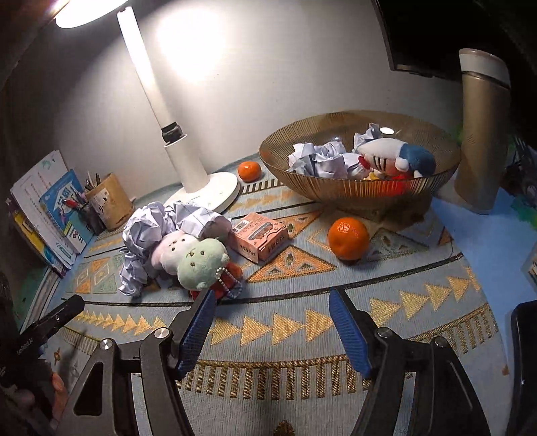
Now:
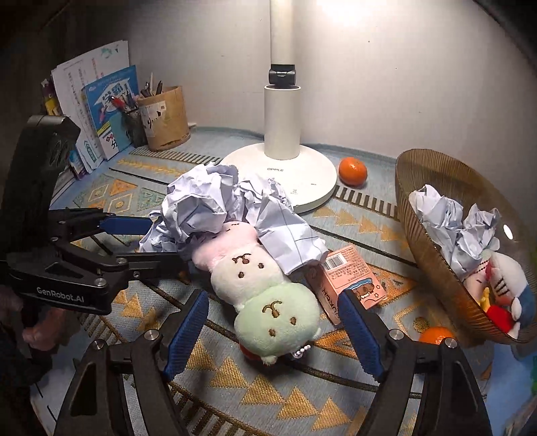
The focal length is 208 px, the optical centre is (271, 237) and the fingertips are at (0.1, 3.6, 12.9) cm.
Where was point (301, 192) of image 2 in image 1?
[214, 202]
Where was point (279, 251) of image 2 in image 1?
[191, 228]
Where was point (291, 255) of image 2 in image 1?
[197, 226]
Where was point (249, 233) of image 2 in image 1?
[178, 233]
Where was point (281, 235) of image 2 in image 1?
[189, 220]
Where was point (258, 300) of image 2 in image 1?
[184, 256]
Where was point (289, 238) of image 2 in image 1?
[193, 219]
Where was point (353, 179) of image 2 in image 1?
[251, 175]
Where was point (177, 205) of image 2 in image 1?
[130, 230]
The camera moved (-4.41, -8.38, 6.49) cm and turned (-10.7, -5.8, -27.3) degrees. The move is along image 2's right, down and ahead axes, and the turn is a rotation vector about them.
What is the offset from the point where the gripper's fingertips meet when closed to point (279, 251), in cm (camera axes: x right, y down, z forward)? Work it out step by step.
In image 1: (191, 228)
Lens distortion: small
With the camera's turn undone = (191, 228) rotated by (10.7, 5.8, 27.3) degrees = (233, 159)
Parallax in y = 159 - 251 = -92 px
Pixels from centre = 159 - 237 = -78 px
Depth = (focal length × move down - pixels from centre × move ahead) / parallax = (208 × (-8.38) - (-78) × 6.49) / (-92) = (-1743.04 - (-506.22)) / (-92) = -1236.82 / (-92) = 13.4 cm
Right of the camera = (x - centre x) × depth / focal length = (279 - 271) × 13.4 / 208 = 0.5 cm
Down from the camera = (y - centre y) × depth / focal length = (251 - 237) × 13.4 / 208 = 0.9 cm
From the fingertips = (right, down, depth) - fingertips = (0.5, 0.9, 13.4) - (0.1, 3.6, 12.9) = (0.4, -2.7, 0.5) cm
Would closing now pinch that exact spot? no
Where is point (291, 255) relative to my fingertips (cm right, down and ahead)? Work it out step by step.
In image 1: (197, 226)
Lens distortion: small
With the camera's turn undone = (197, 226) rotated by (10.7, 5.8, 27.3) degrees = (239, 160)
Parallax in y = 160 - 255 = -95 px
Pixels from centre = 160 - 237 = -77 px
Depth = (focal length × move down - pixels from centre × move ahead) / parallax = (208 × (-8.38) - (-77) × 6.49) / (-95) = (-1743.04 - (-499.73)) / (-95) = -1243.31 / (-95) = 13.1 cm
Right of the camera = (x - centre x) × depth / focal length = (291 - 271) × 13.1 / 208 = 1.3 cm
Down from the camera = (y - centre y) × depth / focal length = (255 - 237) × 13.1 / 208 = 1.1 cm
From the fingertips = (right, down, depth) - fingertips = (1.3, 1.1, 13.1) - (0.1, 3.6, 12.9) = (1.2, -2.5, 0.2) cm
Would closing now pinch that exact spot? no
